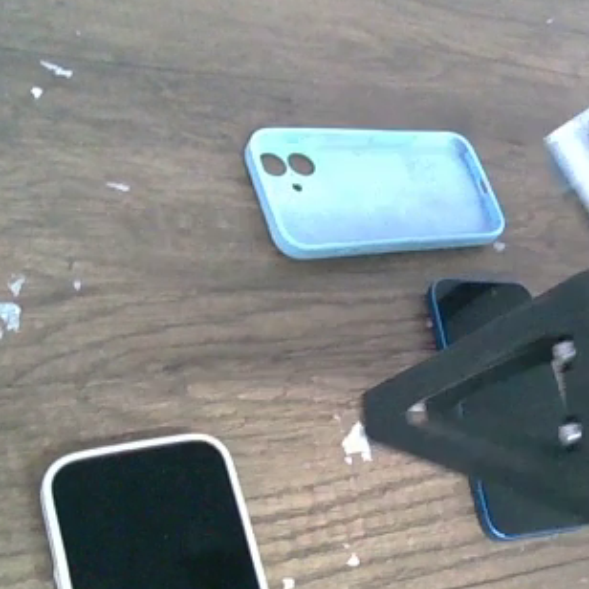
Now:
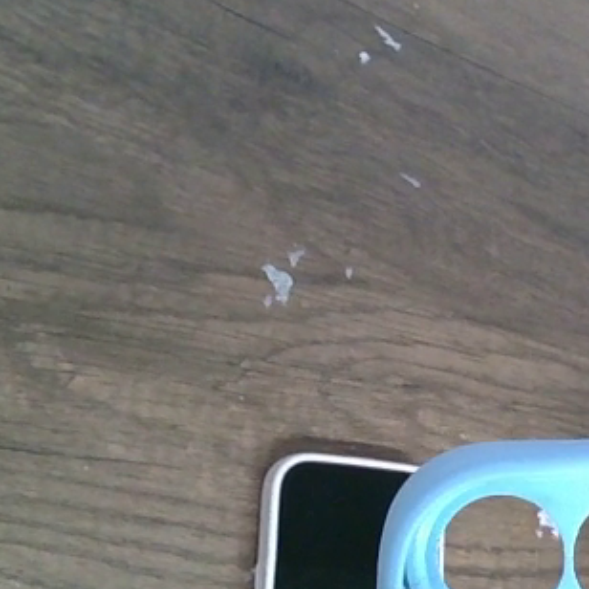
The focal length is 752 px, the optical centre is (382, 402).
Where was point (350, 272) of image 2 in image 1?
[78, 284]
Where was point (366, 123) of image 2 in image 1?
[55, 149]
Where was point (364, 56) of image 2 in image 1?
[36, 91]
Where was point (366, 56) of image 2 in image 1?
[38, 90]
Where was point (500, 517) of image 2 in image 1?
[302, 459]
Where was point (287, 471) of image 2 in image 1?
[54, 477]
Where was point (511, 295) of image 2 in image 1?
[253, 258]
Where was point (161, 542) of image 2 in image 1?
out of view
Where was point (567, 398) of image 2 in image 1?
[340, 333]
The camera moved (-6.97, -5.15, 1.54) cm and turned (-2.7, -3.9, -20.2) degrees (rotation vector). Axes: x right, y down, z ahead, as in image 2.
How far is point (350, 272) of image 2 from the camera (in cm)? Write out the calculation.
In image 1: (78, 284)
Lens distortion: small
Without the rotation = (78, 284) rotated by (2.7, 3.9, 20.2) degrees = (196, 163)
Shift in x = 196 - 350 = -154 px
Pixels from centre = 196 - 382 = -186 px
Depth = (focal length * move right - pixels from centre * move ahead) / shift = (752 * (-6.97) - (-186) * 1.54) / (-154) = (-5241.44 - (-286.44)) / (-154) = -4955 / (-154) = 32.2 cm
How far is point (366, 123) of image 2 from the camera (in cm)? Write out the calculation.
In image 1: (55, 149)
Lens distortion: small
Without the rotation = (55, 149) rotated by (2.7, 3.9, 20.2) degrees = (219, 27)
Shift in x = 219 - 366 = -147 px
Pixels from centre = 219 - 382 = -163 px
Depth = (focal length * move right - pixels from centre * move ahead) / shift = (752 * (-6.97) - (-163) * 1.54) / (-147) = (-5241.44 - (-251.02)) / (-147) = -4990.42 / (-147) = 33.9 cm
